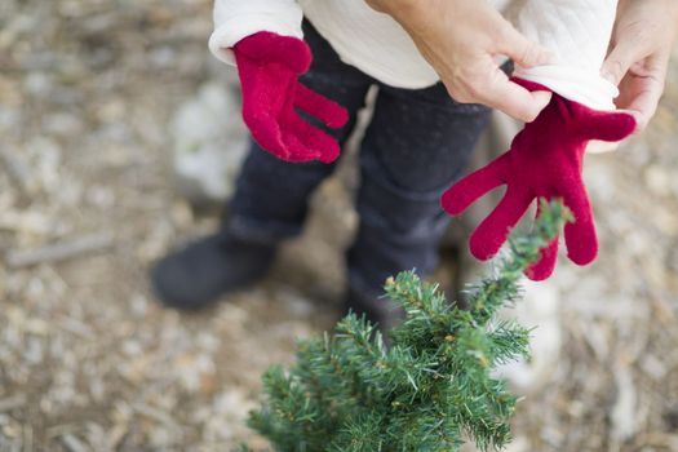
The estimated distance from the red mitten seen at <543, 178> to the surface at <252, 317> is 19.5 in.
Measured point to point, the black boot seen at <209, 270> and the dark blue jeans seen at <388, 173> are 11.2 in apart.
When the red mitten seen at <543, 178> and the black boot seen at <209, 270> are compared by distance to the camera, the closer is the red mitten.
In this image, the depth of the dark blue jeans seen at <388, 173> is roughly 37.3 in.
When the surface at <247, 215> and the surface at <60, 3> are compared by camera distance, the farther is the surface at <60, 3>.
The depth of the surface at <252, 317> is 45.8 in.
